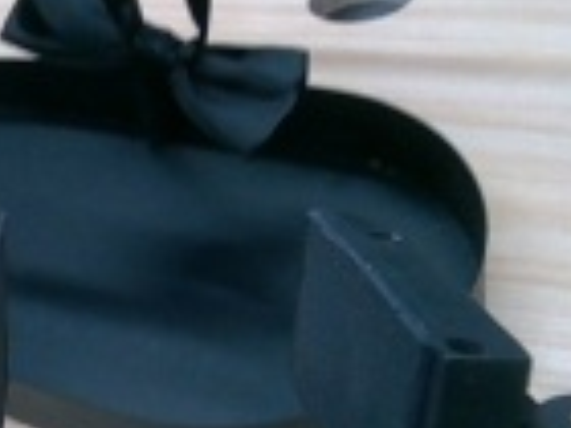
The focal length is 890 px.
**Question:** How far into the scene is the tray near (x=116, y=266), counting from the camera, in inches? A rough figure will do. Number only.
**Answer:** 13

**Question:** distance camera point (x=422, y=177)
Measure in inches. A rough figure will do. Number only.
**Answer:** 13

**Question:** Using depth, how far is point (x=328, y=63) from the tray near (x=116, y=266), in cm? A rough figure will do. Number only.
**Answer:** 15

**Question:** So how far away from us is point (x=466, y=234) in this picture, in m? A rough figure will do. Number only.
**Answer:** 0.31

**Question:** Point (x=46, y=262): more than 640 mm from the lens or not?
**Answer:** No.

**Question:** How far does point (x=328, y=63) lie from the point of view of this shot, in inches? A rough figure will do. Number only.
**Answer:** 16

